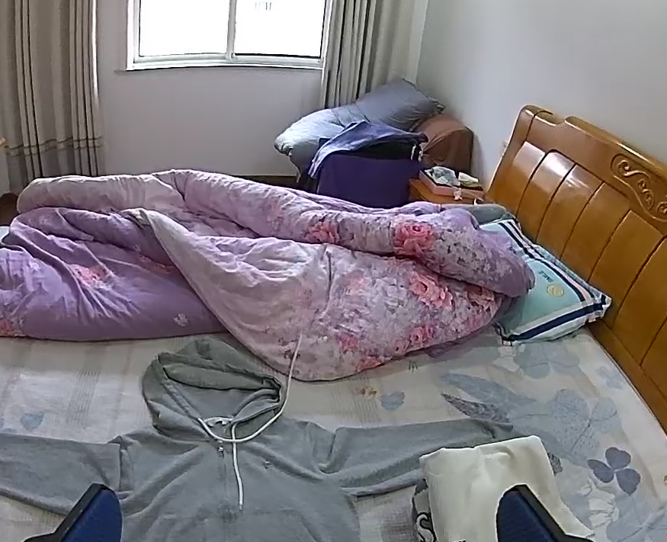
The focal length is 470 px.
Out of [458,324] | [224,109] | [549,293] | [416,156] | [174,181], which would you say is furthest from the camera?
[224,109]

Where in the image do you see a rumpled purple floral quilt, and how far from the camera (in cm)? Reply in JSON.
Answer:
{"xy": [245, 267], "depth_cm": 120.6}

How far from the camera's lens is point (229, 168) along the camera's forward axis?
344.1 cm

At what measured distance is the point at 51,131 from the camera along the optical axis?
114.14 inches

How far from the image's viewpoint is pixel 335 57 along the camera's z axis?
3.15 metres

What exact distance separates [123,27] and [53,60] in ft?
1.75

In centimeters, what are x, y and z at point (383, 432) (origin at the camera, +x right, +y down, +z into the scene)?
(11.2, 35.1, 98.2)

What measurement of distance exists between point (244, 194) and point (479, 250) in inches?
31.56

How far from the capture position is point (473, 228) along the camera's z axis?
1276 mm

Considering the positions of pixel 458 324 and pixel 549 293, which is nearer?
pixel 458 324

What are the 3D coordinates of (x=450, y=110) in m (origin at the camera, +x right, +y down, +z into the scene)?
(0.766, -1.083, 2.918)

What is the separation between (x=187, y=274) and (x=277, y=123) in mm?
2455

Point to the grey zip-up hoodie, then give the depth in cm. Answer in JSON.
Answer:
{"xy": [230, 511], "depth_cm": 75.4}

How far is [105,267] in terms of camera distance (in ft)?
4.12

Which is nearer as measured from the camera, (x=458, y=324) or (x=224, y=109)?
(x=458, y=324)

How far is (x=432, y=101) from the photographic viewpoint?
285.6 cm

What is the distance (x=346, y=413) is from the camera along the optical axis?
40.17 inches

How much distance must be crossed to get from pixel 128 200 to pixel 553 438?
4.895 feet

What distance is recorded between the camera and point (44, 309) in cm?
106.9
